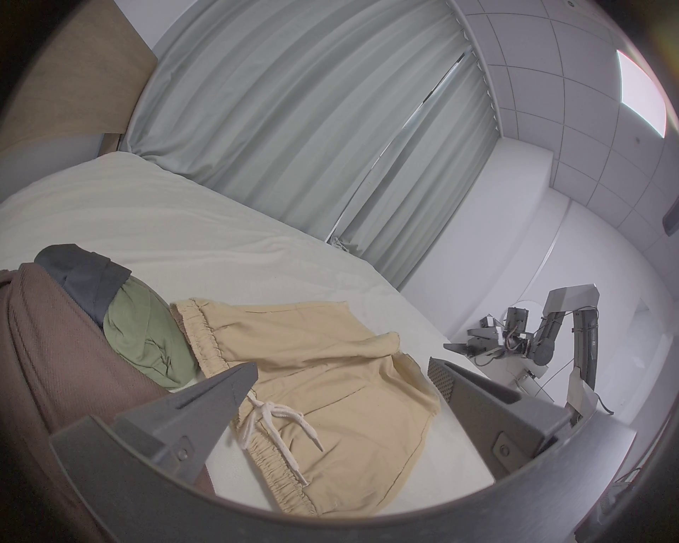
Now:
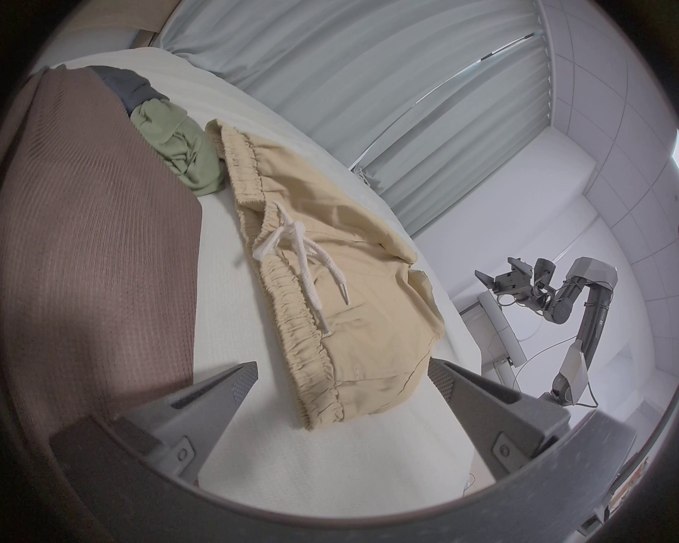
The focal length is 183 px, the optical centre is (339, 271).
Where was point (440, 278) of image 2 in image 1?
[439, 318]
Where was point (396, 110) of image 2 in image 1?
[357, 177]
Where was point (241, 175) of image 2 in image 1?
[211, 368]
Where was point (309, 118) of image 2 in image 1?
[279, 203]
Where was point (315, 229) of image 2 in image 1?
[286, 385]
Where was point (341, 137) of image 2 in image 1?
[312, 214]
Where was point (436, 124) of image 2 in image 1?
[397, 179]
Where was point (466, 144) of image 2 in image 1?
[430, 187]
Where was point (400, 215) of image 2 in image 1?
[385, 270]
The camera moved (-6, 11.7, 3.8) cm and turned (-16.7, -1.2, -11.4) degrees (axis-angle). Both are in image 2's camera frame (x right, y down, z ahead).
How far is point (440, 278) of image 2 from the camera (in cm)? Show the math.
Match in image 1: (439, 318)
Lens distortion: too large to triangulate
Depth: about 206.5 cm
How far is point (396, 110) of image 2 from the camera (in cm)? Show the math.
Match in image 1: (357, 177)
Lens distortion: too large to triangulate
Depth: about 93.0 cm
